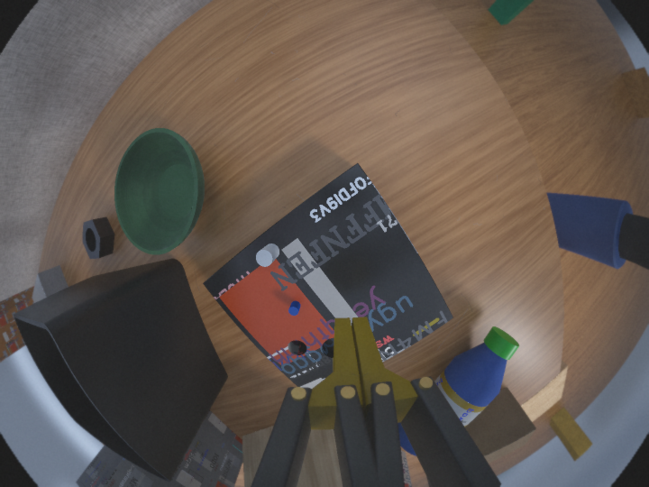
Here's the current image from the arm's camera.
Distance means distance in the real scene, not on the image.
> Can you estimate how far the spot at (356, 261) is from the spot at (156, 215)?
154 mm
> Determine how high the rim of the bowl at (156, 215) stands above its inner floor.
31 mm
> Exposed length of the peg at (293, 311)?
8 mm
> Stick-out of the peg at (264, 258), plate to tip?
16 mm
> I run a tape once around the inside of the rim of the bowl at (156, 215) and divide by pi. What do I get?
79 mm
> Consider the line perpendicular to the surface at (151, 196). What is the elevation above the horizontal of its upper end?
47 degrees
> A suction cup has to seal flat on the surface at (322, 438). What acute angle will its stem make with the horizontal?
21 degrees
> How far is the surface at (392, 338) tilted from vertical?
90 degrees
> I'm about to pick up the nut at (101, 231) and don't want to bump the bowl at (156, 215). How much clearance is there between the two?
63 mm
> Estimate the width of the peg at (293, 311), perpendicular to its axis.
6 mm
